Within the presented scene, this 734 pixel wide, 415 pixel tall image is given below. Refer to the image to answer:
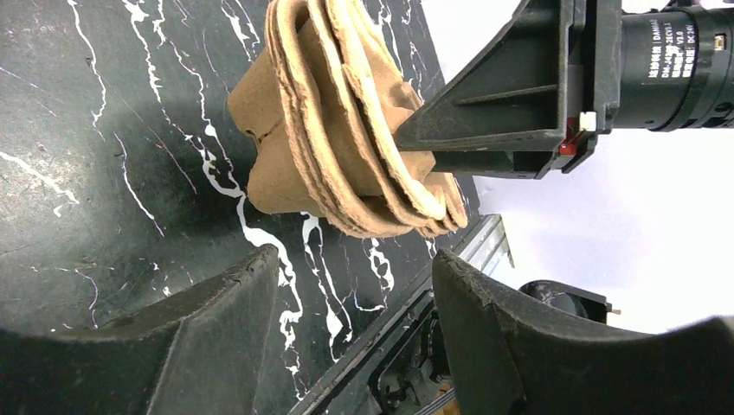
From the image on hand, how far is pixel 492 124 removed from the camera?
0.613 feet

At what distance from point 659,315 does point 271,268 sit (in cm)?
61.4

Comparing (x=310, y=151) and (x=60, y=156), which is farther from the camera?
(x=60, y=156)

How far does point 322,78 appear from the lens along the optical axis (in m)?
0.133

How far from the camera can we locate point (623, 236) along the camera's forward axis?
51.2 cm

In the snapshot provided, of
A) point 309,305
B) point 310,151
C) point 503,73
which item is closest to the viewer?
point 310,151

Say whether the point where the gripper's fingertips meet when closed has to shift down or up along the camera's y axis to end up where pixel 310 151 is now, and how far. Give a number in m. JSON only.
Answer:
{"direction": "up", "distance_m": 0.038}

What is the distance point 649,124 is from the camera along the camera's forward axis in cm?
19.2

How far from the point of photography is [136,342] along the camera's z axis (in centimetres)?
5.6

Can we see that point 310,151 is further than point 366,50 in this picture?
No

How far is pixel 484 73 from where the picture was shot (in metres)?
0.189

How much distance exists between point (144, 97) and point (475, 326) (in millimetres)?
192

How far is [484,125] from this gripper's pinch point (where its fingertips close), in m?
0.097

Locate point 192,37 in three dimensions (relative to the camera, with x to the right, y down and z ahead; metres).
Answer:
(-0.099, -0.102, 0.219)

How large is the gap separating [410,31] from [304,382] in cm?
41.1

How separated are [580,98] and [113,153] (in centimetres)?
22.3

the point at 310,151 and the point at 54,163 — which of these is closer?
the point at 310,151

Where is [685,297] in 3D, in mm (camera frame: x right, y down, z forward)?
(441, 118, 500)

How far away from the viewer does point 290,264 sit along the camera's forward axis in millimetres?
250

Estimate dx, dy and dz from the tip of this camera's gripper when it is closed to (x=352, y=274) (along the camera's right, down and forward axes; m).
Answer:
(-0.004, 0.033, 0.149)

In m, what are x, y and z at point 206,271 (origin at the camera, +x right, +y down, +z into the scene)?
(-0.083, 0.033, 0.202)

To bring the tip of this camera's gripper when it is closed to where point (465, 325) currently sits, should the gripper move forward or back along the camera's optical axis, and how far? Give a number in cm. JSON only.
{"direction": "back", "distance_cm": 4.4}

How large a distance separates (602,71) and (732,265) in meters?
0.480

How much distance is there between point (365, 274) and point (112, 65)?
220 millimetres

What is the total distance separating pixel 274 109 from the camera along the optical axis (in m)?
0.157

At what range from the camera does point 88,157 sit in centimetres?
16.7

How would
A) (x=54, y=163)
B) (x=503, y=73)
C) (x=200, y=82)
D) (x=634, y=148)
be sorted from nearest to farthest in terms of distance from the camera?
(x=54, y=163) < (x=503, y=73) < (x=200, y=82) < (x=634, y=148)
